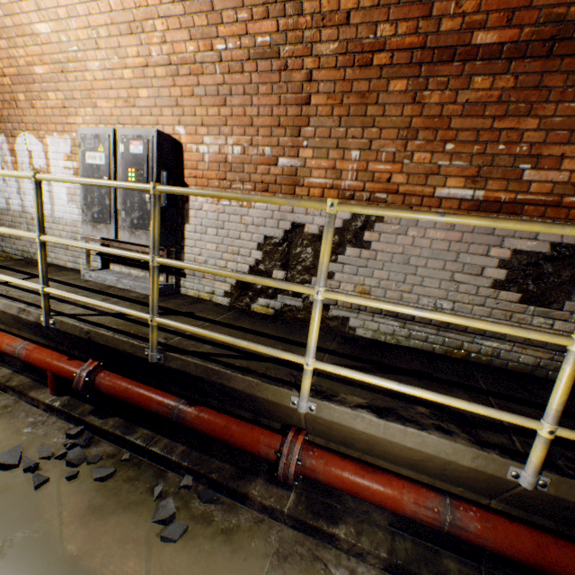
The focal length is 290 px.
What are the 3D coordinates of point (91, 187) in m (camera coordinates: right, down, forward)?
(-2.48, -1.27, 3.64)

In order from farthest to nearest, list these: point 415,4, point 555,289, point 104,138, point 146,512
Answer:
point 104,138 → point 555,289 → point 415,4 → point 146,512

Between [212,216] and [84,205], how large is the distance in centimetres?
175

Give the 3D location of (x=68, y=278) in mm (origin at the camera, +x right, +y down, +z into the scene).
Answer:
(-2998, -129, 3939)

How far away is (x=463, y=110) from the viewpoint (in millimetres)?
2387

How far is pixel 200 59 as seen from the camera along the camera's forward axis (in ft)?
9.62

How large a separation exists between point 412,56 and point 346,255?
1.73 metres

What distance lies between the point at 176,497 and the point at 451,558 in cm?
191

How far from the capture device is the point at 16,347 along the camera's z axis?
9.78 ft

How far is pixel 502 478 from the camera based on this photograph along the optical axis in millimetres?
1577

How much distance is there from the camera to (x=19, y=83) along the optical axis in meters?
3.91

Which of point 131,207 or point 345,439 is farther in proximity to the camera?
point 131,207

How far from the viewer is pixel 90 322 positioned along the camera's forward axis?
261 centimetres

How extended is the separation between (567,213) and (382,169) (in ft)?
4.98

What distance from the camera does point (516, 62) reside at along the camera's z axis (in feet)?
7.07

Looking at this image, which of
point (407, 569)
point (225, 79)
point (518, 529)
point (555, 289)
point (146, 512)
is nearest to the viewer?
point (518, 529)

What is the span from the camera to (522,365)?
8.70 feet

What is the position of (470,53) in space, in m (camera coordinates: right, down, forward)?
(1.41, -1.81, 2.22)

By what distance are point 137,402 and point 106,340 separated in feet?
1.94

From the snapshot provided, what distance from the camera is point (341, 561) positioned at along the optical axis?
1.86 m

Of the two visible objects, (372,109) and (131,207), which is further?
(131,207)

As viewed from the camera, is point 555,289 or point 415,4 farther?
point 555,289

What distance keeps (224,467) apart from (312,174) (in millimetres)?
2790
